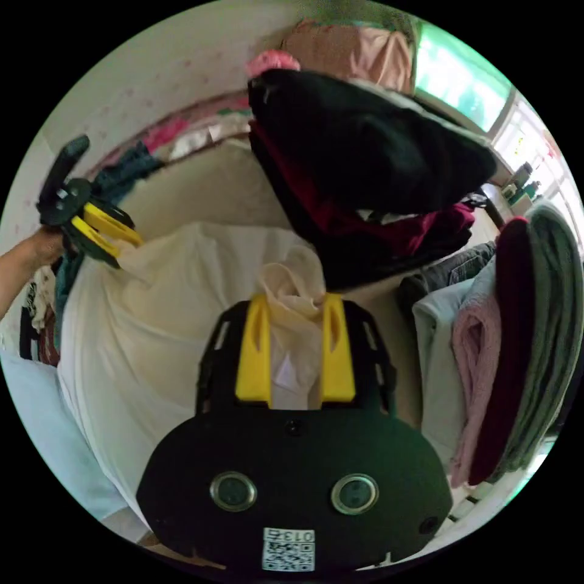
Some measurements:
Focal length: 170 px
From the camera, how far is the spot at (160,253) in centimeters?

19.2cm

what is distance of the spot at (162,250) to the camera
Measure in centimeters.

19.3cm

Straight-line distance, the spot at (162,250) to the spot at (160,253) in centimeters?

0.5cm

